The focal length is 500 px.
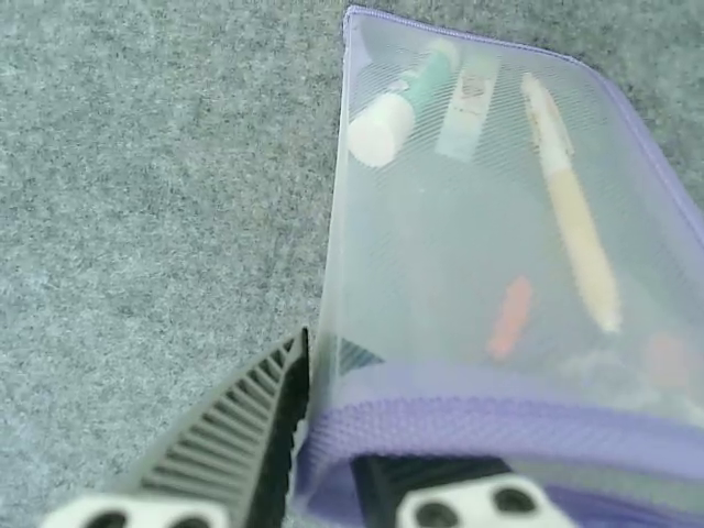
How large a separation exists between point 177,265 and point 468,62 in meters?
0.167

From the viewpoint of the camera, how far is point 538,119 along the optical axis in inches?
8.76

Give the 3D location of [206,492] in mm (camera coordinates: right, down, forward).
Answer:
(-22, 35, 78)

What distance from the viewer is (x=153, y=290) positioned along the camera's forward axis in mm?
245

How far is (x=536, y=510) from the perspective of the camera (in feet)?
0.232

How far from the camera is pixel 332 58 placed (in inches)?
9.37

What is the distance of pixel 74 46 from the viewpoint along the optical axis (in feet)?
0.766

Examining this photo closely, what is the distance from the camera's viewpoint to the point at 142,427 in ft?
0.822

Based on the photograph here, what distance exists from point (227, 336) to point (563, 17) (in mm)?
226

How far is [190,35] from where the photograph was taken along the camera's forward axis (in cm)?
23.5

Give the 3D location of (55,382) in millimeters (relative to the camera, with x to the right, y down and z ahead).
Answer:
(-146, 58, 247)

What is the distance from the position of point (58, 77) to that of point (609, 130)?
0.843 ft

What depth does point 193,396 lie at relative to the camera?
250 mm

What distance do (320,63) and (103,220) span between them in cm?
12.9

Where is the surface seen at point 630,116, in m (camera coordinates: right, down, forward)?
(0.136, -0.072, 0.241)

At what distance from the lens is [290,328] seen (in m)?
0.249

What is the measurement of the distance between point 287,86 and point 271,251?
0.080 m

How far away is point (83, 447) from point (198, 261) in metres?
0.111
